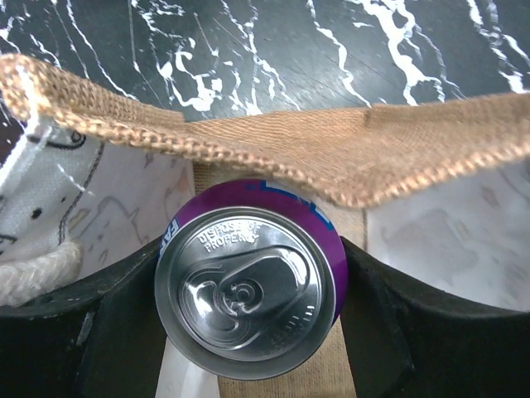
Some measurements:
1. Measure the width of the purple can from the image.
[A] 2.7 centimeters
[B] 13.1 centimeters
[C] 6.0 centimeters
[C] 6.0 centimeters
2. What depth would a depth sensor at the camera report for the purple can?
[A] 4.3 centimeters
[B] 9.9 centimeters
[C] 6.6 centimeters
[B] 9.9 centimeters
